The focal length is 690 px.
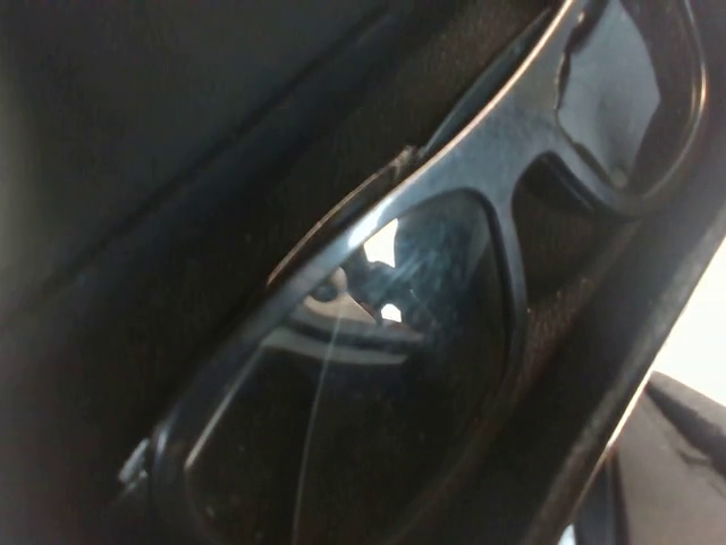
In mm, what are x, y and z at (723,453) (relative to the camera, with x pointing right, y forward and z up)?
(43, 82, -20)

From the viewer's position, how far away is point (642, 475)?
0.07 meters

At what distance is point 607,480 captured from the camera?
71 millimetres

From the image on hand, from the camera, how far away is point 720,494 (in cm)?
6.7

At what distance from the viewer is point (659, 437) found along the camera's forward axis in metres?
0.08

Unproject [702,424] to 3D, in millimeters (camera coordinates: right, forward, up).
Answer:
(44, 89, -17)

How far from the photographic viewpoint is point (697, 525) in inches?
2.28

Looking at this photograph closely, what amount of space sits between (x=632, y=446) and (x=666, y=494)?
0.047 feet

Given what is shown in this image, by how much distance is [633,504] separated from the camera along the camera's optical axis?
0.06 meters

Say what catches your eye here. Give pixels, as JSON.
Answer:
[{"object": "glasses case", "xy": [137, 158]}]

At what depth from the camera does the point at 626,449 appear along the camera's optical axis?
0.261ft

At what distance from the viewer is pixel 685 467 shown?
7.5cm
